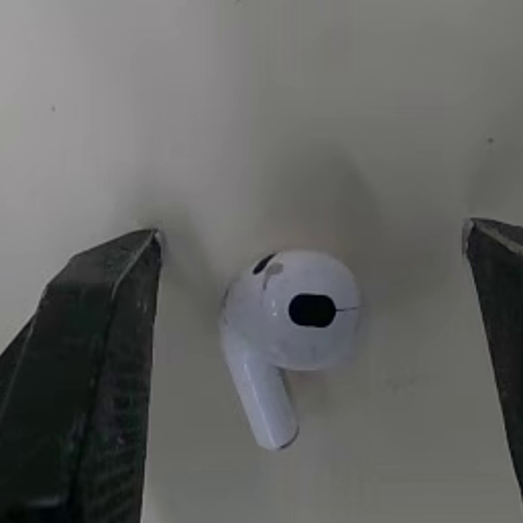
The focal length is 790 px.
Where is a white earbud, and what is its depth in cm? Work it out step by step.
Pixel: (287, 316)
Opposite edges: (239, 396), (331, 259)
Size in pixels = sqrt((331 - 239)**2 + (396 - 259)**2) = 165 px
Real size ~ 2.3 cm
Distance from the camera = focal length * real size / size in pixels = 790 * 2.3 / 165 = 11.0 cm
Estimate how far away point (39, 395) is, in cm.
6.6
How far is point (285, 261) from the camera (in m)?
0.105
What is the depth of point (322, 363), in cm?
10.5
